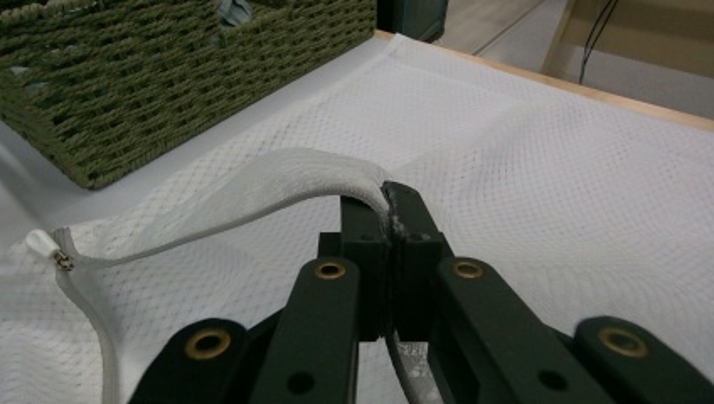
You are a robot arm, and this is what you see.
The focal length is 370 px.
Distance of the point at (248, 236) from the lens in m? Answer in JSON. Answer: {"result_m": 0.240}
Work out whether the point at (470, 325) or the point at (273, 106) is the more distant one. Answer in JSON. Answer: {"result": "point at (273, 106)"}
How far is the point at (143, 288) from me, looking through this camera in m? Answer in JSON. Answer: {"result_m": 0.212}
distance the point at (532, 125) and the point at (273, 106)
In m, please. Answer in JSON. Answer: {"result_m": 0.242}
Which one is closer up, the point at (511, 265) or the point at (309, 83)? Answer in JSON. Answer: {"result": "point at (511, 265)"}
